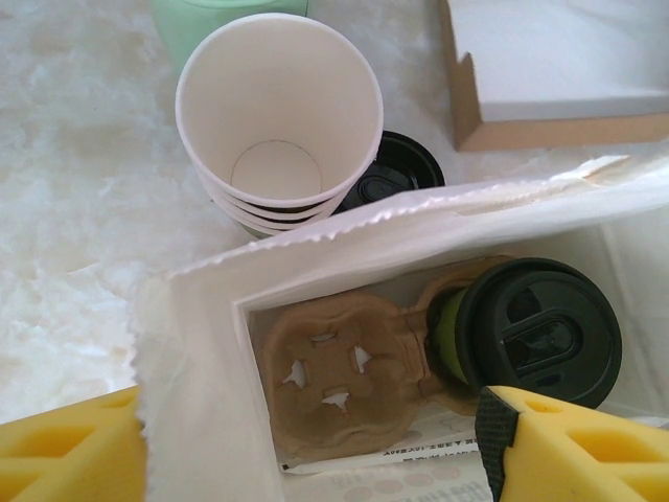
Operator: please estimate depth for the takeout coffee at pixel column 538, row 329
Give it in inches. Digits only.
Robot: 8.6
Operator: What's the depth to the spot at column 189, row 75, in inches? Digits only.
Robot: 6.8
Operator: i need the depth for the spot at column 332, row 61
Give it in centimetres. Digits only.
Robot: 19.3
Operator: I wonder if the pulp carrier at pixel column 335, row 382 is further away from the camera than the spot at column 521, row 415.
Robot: yes
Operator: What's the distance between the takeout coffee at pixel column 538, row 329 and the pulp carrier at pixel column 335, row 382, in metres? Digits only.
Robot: 0.145
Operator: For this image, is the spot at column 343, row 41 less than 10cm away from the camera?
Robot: no
